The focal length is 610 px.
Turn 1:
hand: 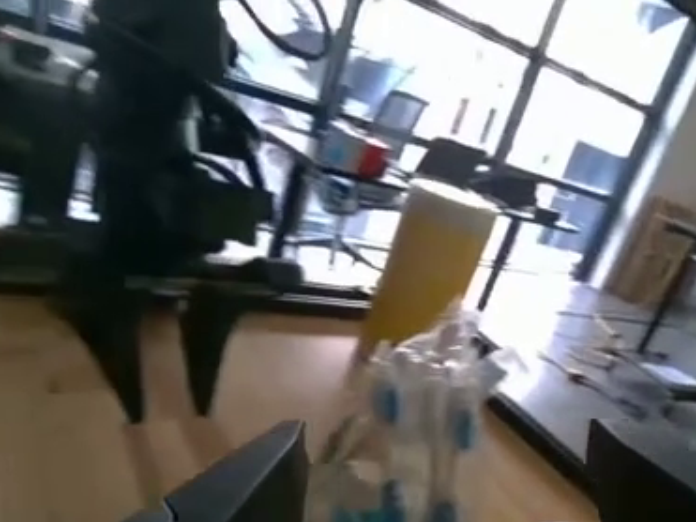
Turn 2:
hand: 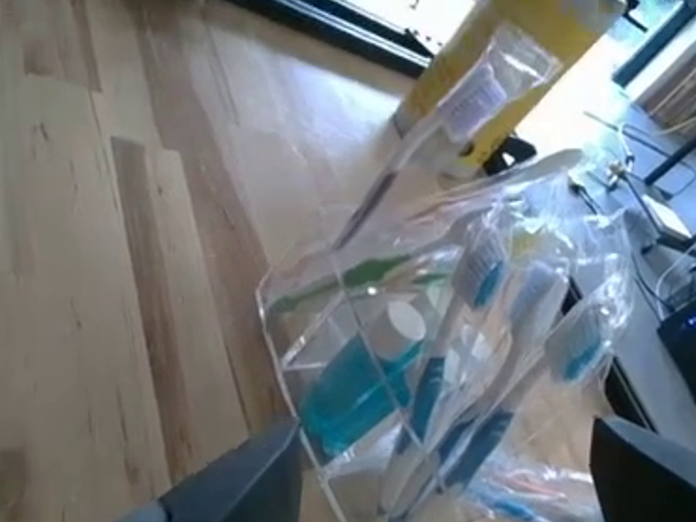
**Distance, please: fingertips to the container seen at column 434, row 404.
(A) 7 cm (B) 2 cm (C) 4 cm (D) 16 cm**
D

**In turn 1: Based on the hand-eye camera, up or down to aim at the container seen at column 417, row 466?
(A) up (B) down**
B

